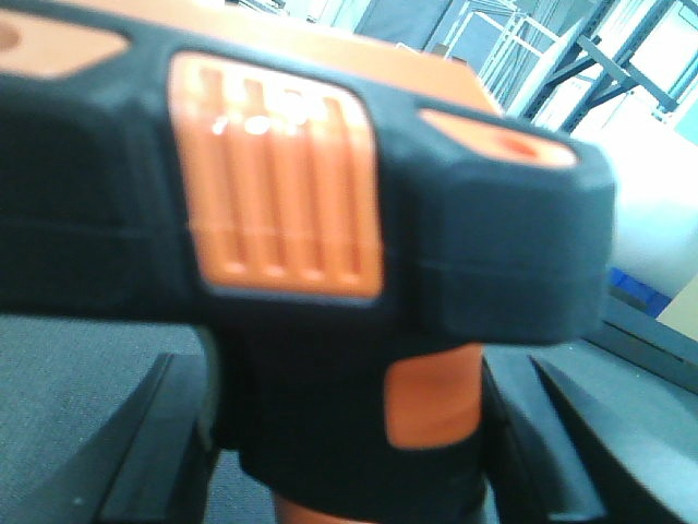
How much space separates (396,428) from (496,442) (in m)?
0.021

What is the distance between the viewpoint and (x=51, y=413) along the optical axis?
1.017ft

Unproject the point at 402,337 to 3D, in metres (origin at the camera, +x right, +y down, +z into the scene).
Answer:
(0.007, 0.011, 0.067)

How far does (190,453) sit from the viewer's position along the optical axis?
0.078 m

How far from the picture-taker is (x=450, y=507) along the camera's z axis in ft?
0.248

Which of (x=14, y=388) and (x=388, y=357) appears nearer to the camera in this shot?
(x=388, y=357)

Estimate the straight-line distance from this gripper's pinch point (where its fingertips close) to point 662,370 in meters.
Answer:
0.878

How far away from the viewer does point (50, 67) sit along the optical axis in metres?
0.045

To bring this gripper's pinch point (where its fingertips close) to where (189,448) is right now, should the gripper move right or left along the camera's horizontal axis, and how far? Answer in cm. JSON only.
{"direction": "left", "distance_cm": 2.3}

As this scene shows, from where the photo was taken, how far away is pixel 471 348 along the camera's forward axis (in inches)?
2.95

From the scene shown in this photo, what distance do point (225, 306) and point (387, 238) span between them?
0.017 meters

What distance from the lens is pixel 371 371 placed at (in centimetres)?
7.9

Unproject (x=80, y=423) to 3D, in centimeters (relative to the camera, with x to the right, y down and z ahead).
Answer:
(-15.4, 10.2, 31.2)

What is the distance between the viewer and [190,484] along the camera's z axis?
78 millimetres

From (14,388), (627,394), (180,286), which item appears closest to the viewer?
(180,286)

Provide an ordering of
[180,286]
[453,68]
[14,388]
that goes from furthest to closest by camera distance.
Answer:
1. [14,388]
2. [453,68]
3. [180,286]

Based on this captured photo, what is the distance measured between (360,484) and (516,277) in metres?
0.039

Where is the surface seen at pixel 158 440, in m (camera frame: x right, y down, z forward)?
(-0.027, 0.028, 0.078)

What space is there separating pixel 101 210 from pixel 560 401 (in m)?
0.072

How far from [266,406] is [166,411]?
22mm

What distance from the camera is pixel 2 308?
48 mm

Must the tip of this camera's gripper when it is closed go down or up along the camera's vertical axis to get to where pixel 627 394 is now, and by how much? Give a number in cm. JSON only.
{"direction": "down", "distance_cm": 16.4}

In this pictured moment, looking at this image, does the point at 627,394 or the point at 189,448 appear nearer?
the point at 189,448

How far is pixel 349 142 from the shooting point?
52mm

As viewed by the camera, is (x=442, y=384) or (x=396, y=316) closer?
(x=396, y=316)

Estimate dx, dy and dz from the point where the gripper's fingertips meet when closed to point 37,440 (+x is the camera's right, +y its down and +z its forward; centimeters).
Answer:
(-16.6, 7.4, 16.9)
